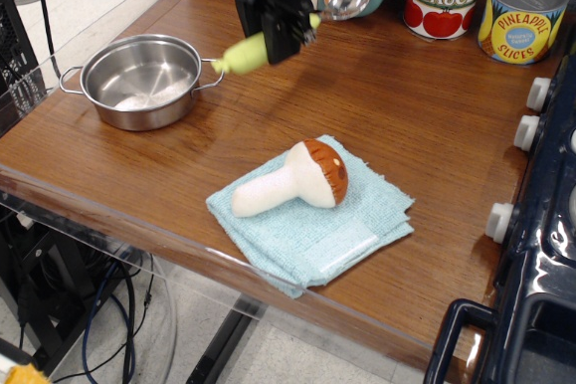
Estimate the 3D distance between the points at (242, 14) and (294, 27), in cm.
6.0
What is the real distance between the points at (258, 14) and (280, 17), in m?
0.051
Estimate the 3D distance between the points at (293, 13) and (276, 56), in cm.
3.7
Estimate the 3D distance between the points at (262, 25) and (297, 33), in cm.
6.2
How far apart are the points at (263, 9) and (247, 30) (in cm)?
2.8
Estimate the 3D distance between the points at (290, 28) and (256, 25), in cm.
5.3
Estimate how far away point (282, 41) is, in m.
0.444
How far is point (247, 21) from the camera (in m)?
0.468
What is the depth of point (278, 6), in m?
0.432
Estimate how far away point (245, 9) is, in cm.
46.0
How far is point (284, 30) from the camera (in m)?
0.439
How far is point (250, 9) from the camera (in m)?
0.463
